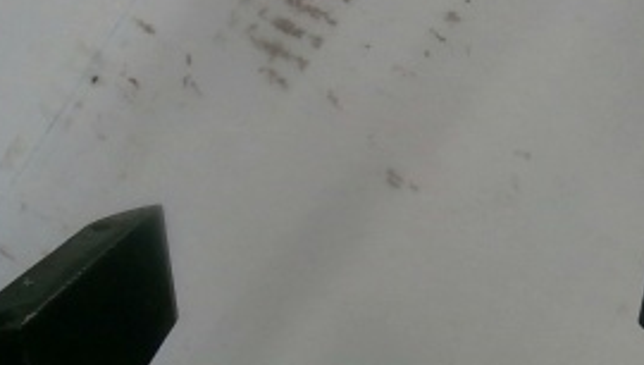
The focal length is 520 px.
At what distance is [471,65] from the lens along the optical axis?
0.747 ft

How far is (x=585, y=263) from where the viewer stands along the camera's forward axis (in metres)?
0.229

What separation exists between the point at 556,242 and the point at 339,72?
0.409 ft

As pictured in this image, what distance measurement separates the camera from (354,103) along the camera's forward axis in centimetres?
23.0

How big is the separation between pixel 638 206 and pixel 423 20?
0.424 ft

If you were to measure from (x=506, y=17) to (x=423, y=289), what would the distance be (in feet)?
0.415

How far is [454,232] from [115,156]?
155 mm

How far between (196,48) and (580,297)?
206 mm

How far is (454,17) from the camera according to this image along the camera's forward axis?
0.745 feet

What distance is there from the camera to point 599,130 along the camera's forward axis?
0.742 feet

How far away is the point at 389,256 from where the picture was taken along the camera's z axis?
0.232 metres

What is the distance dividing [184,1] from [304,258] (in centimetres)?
12.4

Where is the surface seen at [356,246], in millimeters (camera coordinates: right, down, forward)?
(16, 29, 233)

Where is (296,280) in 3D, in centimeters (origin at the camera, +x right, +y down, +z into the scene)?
(-1.1, 4.4, 23.4)

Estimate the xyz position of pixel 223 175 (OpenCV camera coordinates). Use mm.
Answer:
(-43, -3, 234)

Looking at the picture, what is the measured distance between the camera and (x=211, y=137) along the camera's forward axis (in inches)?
9.19

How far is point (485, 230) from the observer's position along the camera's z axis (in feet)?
0.755

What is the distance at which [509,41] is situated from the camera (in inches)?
8.91
